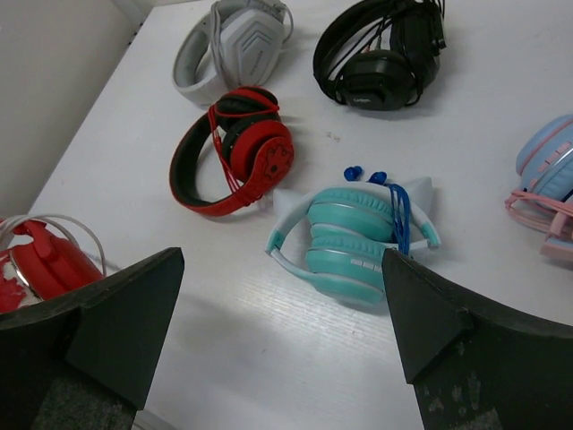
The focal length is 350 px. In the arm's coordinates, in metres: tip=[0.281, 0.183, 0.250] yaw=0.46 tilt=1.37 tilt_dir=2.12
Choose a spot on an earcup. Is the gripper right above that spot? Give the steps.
Earcup: at (356, 210)
Spot straight below the gripper: (383, 335)
Error right in the picture: about 0.000 m
Error up in the picture: about 0.099 m
Picture right, in the arm's axes = (cos(yaw), sin(yaw)) = (cos(0.46), sin(0.46)) = (0.896, 0.444)
Picture up, in the arm's axes = (-sin(yaw), cos(yaw)) = (-0.444, 0.896)
Move = error right * picture right + error up * picture up = 0.000 * (0.896, 0.444) + 0.099 * (-0.444, 0.896) = (-0.044, 0.089) m
Goal = tip + move = (0.281, 0.183) + (-0.044, 0.089) = (0.237, 0.272) m
Length of the move = sqrt((-0.044)^2 + 0.089^2) = 0.099 m
Lined up (within 0.02 m)? 0.099 >= 0.02, so no
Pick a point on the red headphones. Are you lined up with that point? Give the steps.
Red headphones: at (255, 151)
Spot straight below the gripper: (383, 335)
Error right in the picture: about -0.109 m
Error up in the picture: about 0.197 m
Picture right, in the arm's axes = (cos(yaw), sin(yaw)) = (cos(0.46), sin(0.46)) = (0.896, 0.444)
Picture up, in the arm's axes = (-sin(yaw), cos(yaw)) = (-0.444, 0.896)
Move = error right * picture right + error up * picture up = -0.109 * (0.896, 0.444) + 0.197 * (-0.444, 0.896) = (-0.185, 0.128) m
Goal = tip + move = (0.281, 0.183) + (-0.185, 0.128) = (0.096, 0.311) m
Length of the move = sqrt((-0.185)^2 + 0.128^2) = 0.225 m
Lined up (within 0.02 m)? 0.225 >= 0.02, so no
